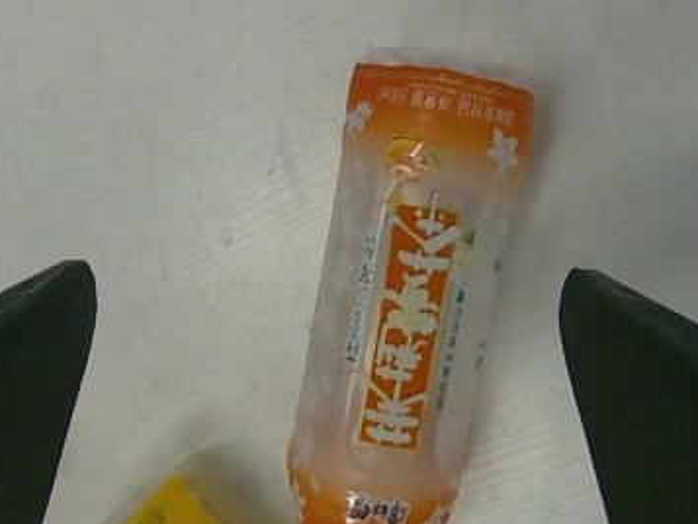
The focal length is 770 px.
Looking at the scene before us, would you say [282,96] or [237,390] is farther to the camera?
[237,390]

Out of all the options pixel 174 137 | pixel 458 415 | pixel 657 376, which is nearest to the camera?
pixel 657 376

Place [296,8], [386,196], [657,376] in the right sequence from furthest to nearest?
[296,8] → [386,196] → [657,376]

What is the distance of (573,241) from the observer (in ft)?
0.964

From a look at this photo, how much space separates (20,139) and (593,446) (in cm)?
31.4

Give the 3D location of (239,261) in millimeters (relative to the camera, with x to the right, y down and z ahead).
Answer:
(-47, -1, 335)

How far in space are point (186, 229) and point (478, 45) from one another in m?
0.148

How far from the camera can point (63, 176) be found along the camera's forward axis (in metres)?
0.357

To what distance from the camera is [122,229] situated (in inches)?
13.80

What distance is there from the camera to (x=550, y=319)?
0.985ft

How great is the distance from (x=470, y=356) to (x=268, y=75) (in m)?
0.145

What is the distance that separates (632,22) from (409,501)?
188 mm

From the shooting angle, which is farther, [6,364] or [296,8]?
[296,8]

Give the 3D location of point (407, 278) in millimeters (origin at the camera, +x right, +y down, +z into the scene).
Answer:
(19, 5, 253)

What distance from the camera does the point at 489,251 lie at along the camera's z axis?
10.19 inches

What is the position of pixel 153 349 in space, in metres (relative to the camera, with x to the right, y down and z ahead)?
(-0.089, 0.039, 0.353)

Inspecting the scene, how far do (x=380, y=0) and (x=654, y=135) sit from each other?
0.388 feet

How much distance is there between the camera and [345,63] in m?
0.311

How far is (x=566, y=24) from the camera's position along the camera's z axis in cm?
28.4

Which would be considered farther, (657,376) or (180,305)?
(180,305)

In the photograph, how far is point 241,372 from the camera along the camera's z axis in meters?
0.342

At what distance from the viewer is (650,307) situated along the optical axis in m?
0.120

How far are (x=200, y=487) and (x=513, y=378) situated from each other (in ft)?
0.490
